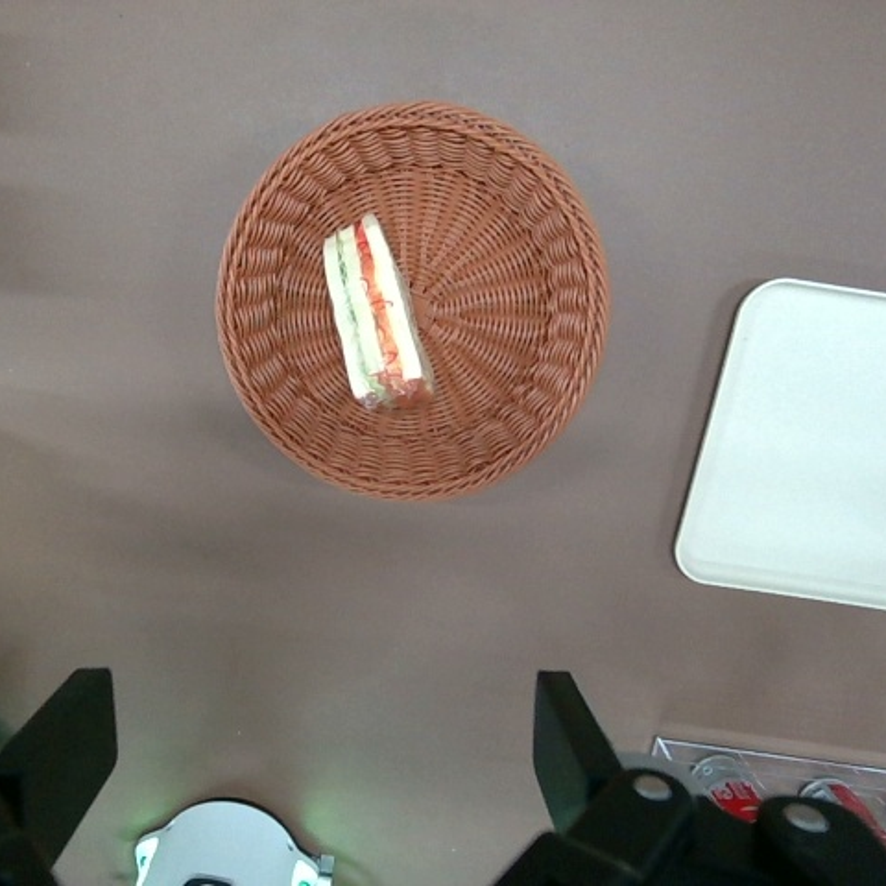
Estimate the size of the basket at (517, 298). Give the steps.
Actual size ~ 28.9 cm
Edge pixels: (412, 106), (412, 499)
Apparent size = 499 - 106 = 393 px
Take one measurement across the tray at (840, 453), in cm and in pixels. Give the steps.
Actual size ~ 26.9 cm
Edge pixels: (818, 599), (863, 290)
Apparent size = sqrt((863 - 818)**2 + (599 - 290)**2) = 312 px
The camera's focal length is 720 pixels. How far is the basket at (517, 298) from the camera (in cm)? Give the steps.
Distance = focal length * actual size / apparent size = 720 * 28.9 / 393 = 52.9 cm
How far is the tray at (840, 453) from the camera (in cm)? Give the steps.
Distance = focal length * actual size / apparent size = 720 * 26.9 / 312 = 62.1 cm
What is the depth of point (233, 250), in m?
0.530
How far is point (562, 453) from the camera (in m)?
0.614
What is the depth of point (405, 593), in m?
0.654
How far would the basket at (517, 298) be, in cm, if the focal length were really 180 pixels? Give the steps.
Distance = focal length * actual size / apparent size = 180 * 28.9 / 393 = 13.2 cm
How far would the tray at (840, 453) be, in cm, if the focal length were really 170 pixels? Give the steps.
Distance = focal length * actual size / apparent size = 170 * 26.9 / 312 = 14.7 cm
